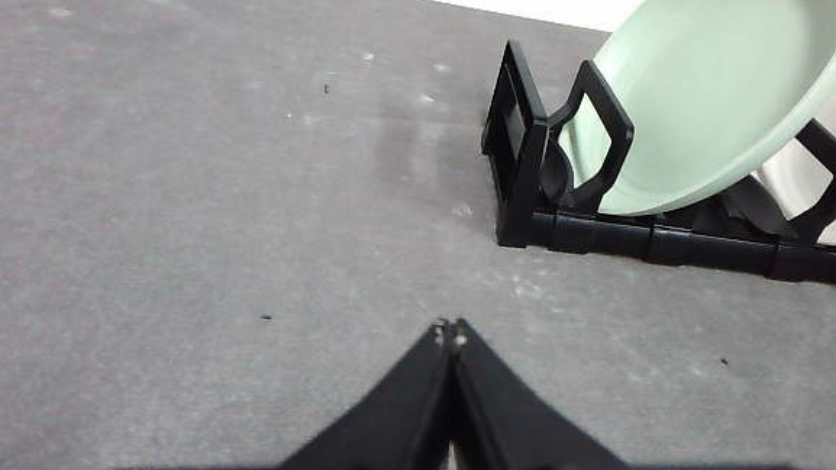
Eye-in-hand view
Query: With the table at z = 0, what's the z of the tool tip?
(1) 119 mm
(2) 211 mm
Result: (1) 119 mm
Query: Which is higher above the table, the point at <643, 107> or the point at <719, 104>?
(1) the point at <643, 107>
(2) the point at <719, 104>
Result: (2) the point at <719, 104>
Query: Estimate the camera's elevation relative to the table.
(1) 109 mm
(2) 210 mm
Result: (2) 210 mm
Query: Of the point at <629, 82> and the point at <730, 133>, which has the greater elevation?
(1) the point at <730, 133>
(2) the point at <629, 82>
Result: (1) the point at <730, 133>
